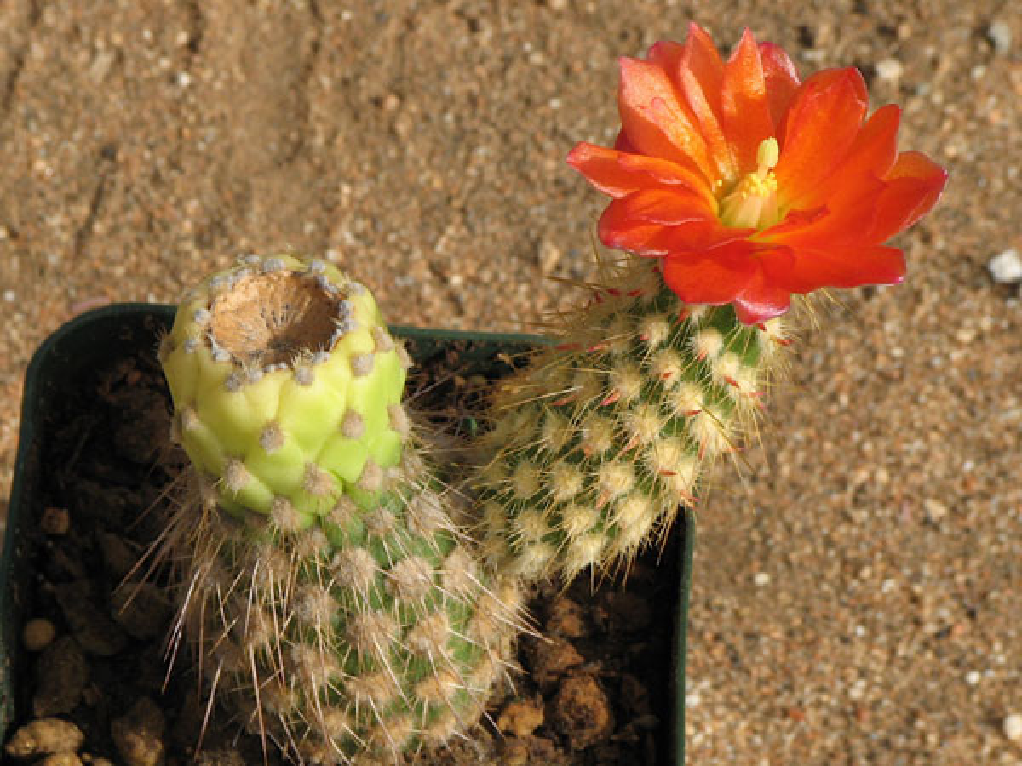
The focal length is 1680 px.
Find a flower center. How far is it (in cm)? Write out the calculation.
Pixel: (755, 193)
Opposite edges: (741, 227), (775, 138)
Span in pixels = sqrt((775 - 741)^2 + (227 - 138)^2) = 95 px
True span ≈ 1.1 cm
Distance = focal length * true span / span in pixels = 1680 * 1.1 / 95 = 19.5 cm
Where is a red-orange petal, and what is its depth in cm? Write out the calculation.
Pixel: (706, 96)
Opposite edges: (690, 24), (728, 179)
Span in pixels = sqrt((728 - 690)^2 + (179 - 24)^2) = 160 px
True span ≈ 1.8 cm
Distance = focal length * true span / span in pixels = 1680 * 1.8 / 160 = 18.9 cm
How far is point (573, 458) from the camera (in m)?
0.209
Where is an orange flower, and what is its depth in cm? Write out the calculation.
Pixel: (755, 177)
Opposite edges: (581, 143), (918, 218)
Span in pixels = sqrt((918 - 581)^2 + (218 - 143)^2) = 345 px
True span ≈ 3.8 cm
Distance = focal length * true span / span in pixels = 1680 * 3.8 / 345 = 18.5 cm
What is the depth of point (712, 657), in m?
0.321
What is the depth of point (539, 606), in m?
0.256
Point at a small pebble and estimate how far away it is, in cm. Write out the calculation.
Pixel: (583, 712)
Opposite edges: (574, 678), (590, 744)
Span in pixels = sqrt((590 - 574)^2 + (744 - 678)^2) = 68 px
True span ≈ 1.0 cm
Distance = focal length * true span / span in pixels = 1680 * 1.0 / 68 = 24.7 cm
